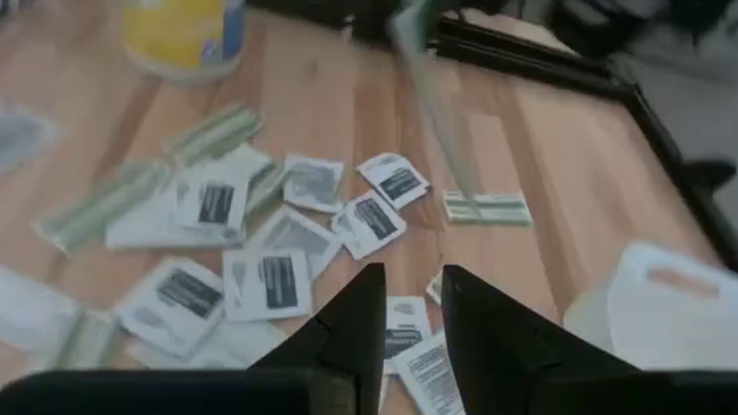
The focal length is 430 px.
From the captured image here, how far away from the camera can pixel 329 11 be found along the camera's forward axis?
0.489 meters

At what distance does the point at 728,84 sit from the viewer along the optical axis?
2.691 metres

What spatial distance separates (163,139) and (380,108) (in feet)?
0.656

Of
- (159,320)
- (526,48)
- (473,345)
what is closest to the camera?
(473,345)

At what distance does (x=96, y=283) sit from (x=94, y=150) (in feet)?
0.358

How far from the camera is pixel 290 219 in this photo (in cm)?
32.4

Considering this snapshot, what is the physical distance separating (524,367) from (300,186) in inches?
11.64

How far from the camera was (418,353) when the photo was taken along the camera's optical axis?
0.938ft

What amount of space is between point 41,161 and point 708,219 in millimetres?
611

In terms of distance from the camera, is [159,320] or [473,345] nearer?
[473,345]

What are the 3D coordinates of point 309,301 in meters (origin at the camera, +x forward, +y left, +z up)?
(0.288, 0.038, -0.062)

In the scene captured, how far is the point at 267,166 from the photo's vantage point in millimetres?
348

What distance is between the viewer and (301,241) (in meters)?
0.315

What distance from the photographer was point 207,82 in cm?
39.1

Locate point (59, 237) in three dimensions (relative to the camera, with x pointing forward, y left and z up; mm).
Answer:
(272, 190, -19)

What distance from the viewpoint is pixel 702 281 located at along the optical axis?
0.305 metres

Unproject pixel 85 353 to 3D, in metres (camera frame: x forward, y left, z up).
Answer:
(0.237, 0.151, -0.078)

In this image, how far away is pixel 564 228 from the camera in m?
0.398

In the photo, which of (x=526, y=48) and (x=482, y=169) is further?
(x=526, y=48)

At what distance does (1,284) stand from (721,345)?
0.487m

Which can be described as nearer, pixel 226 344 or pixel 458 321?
pixel 458 321

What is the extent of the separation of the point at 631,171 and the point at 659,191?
36mm

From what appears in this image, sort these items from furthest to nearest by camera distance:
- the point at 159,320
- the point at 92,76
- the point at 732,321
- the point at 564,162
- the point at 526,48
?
the point at 526,48 → the point at 564,162 → the point at 92,76 → the point at 732,321 → the point at 159,320
